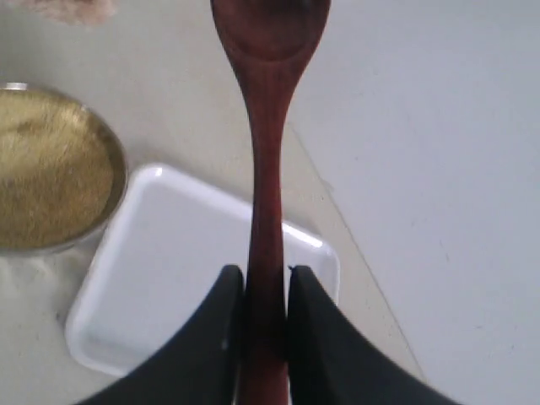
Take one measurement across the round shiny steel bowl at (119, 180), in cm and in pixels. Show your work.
True size ≈ 12.4 cm
Edge pixels: (63, 94), (63, 246)
Size in pixels = 246 - 94 = 152 px
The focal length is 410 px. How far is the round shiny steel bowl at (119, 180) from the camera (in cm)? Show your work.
Depth = focal length * true size / size in pixels = 410 * 12.4 / 152 = 33.4 cm
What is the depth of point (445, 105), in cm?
41.7
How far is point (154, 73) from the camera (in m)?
0.47
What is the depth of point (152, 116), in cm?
44.9
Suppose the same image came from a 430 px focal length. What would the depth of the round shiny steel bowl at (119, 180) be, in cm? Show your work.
Depth = focal length * true size / size in pixels = 430 * 12.4 / 152 = 35.1 cm
